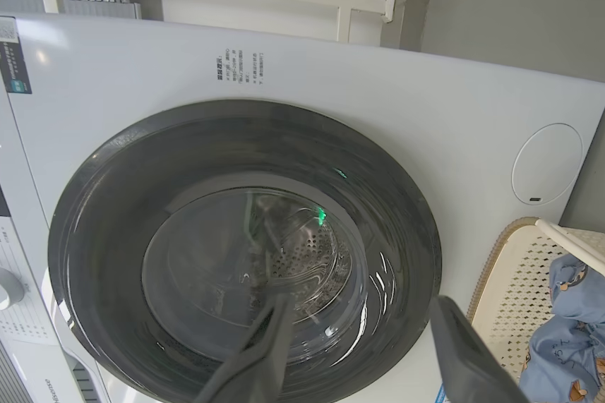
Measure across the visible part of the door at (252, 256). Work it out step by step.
Physical size: about 43.3 cm
Edges: (49, 239), (440, 272)
Size in pixels = sqrt((440 - 49)^2 + (272 - 239)^2) = 392 px
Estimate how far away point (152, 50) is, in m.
0.318
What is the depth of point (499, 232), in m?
0.483
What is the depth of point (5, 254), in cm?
37.9
